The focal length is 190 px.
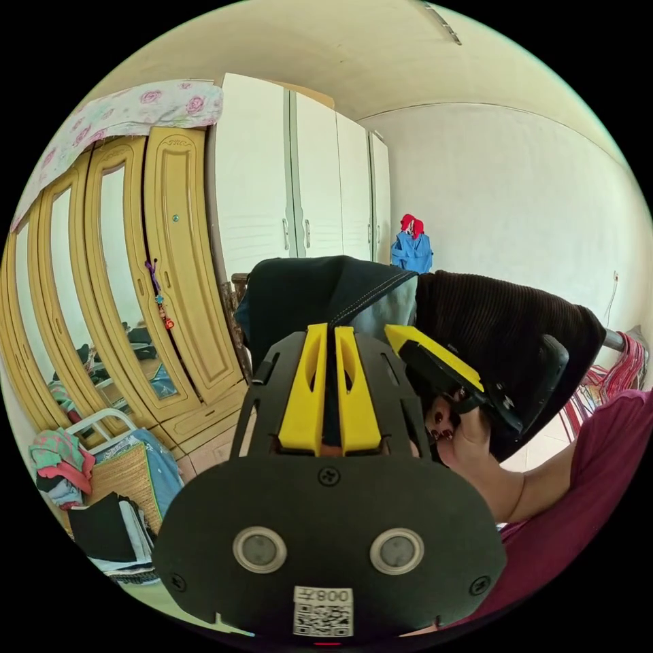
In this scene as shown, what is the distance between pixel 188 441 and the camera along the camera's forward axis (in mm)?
1385

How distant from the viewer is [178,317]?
1090 millimetres

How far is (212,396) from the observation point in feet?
4.819

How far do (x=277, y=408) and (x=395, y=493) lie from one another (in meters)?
0.052

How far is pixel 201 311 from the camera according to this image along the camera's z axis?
1210 millimetres

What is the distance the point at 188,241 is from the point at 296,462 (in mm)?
1446

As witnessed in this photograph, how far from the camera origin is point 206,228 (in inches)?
40.78

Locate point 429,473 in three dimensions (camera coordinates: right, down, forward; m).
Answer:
(0.031, 0.044, 0.045)

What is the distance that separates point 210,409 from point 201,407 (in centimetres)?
10.3

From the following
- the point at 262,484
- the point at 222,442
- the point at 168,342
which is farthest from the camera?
the point at 222,442

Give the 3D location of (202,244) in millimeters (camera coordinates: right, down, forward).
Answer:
(-858, -599, 1056)

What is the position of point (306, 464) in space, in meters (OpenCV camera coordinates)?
(-0.007, 0.040, 0.050)

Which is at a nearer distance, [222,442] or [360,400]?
[360,400]

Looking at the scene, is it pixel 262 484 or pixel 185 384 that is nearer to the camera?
pixel 262 484

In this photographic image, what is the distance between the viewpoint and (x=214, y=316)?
1.313 m

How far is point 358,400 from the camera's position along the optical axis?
0.075 m

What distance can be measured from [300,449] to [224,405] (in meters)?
2.011

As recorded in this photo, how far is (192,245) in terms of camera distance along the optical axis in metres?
1.004

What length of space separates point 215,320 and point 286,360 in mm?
1500

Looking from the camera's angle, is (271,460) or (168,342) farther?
(168,342)

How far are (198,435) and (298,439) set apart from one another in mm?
2138

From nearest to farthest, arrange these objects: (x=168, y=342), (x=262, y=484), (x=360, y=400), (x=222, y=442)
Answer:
(x=262, y=484)
(x=360, y=400)
(x=168, y=342)
(x=222, y=442)

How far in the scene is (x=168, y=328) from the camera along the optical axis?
104.9cm
